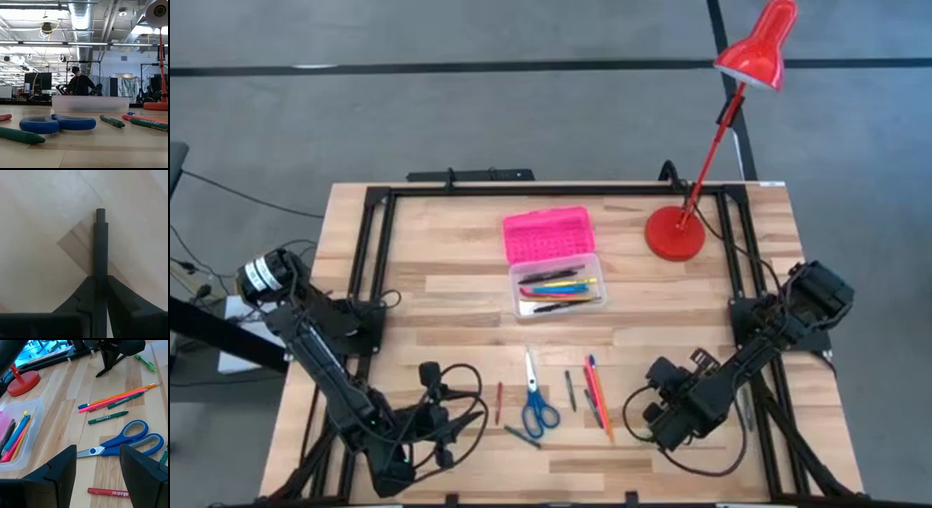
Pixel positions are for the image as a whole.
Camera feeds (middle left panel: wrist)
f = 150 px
Gripper-to-thin black pen at 101,247 alignment offset, please. Measure in cm. Right by 0.0 cm, then up by 2.6 cm
Give me the range from the camera to the thin black pen at 101,247. Measure in cm. 9.9 cm
